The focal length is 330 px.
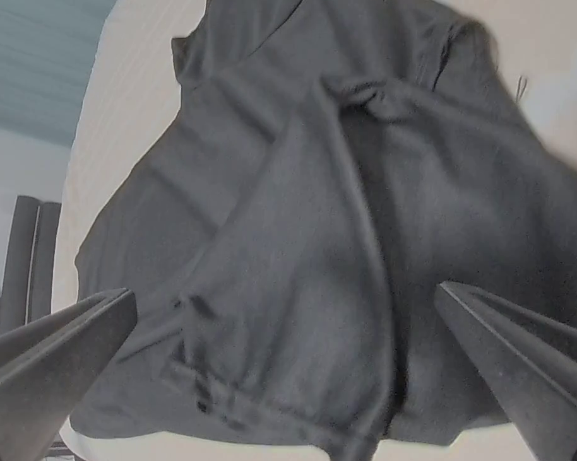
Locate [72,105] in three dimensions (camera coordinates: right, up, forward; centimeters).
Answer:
(-146.6, 75.4, 181.5)

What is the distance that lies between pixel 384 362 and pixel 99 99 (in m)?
0.83

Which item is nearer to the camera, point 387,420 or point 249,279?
point 387,420

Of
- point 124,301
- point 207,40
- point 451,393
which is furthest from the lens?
point 207,40

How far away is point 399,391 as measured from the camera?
0.12 meters

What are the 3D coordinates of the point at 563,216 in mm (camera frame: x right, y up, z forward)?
(83, -1, 84)

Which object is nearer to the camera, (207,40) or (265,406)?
(265,406)

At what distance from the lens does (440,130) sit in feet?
0.39

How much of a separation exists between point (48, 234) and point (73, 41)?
119.4 centimetres

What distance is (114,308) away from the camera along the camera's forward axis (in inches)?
3.34

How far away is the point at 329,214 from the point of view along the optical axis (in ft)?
0.50

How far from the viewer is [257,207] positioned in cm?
18.6

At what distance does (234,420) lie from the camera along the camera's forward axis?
177mm

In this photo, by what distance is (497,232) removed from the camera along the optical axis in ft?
0.33

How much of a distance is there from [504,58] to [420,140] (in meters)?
0.05

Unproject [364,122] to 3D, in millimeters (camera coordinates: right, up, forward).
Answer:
(36, 49, 144)

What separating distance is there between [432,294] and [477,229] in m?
0.03

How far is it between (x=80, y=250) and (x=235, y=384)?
1.457 feet

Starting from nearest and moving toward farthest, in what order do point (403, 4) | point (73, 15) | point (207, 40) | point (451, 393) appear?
point (451, 393), point (403, 4), point (207, 40), point (73, 15)

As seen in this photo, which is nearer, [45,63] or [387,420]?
[387,420]

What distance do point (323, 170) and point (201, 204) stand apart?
12.5cm

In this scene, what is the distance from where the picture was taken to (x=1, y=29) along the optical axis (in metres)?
1.15

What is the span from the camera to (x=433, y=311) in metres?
0.12
